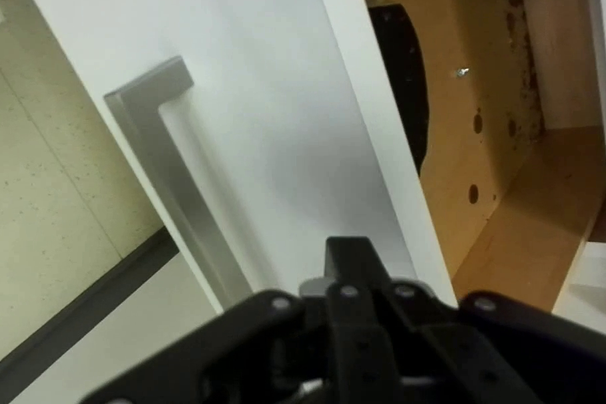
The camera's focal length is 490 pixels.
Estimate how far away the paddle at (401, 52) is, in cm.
39.6
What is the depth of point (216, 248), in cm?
21.4
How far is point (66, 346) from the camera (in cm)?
88.2
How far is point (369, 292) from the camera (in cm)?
12.9
